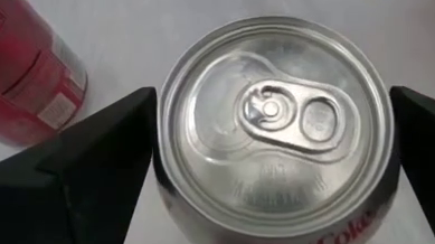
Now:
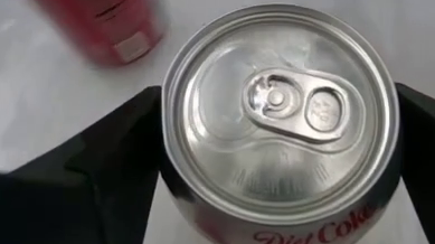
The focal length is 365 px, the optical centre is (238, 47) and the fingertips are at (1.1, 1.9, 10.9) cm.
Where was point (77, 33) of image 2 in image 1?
out of view
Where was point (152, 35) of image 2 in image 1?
[75, 92]
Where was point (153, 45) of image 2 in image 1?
[80, 102]
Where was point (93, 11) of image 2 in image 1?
out of view
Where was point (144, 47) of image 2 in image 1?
[71, 107]
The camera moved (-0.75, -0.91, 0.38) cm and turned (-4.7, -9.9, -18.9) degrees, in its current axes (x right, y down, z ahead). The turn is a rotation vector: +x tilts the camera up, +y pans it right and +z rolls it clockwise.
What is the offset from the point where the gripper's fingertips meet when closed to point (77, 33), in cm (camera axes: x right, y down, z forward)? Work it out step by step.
Match in image 1: out of view, so can't triangulate
Estimated depth ≈ 19.0 cm
Right of the camera = (x - centre x) · depth / focal length = (77 - 238) · 19.0 / 365 = -8.4 cm
Down from the camera = (y - centre y) · depth / focal length = (33 - 47) · 19.0 / 365 = -0.7 cm
From the fingertips = (right, down, depth) - fingertips = (-8.4, -0.7, 19.0) - (1.1, 1.9, 10.9) = (-9.5, -2.6, 8.1) cm
Between the fingers? no
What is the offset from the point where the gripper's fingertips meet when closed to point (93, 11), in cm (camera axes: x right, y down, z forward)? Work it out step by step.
Match in image 1: out of view, so can't triangulate
Estimated depth ≈ 17.7 cm
Right of the camera = (x - centre x) · depth / focal length = (93 - 238) · 17.7 / 365 = -7.0 cm
Down from the camera = (y - centre y) · depth / focal length = (11 - 47) · 17.7 / 365 = -1.7 cm
From the fingertips = (right, down, depth) - fingertips = (-7.0, -1.7, 17.7) - (1.1, 1.9, 10.9) = (-8.1, -3.6, 6.8) cm
Between the fingers? no
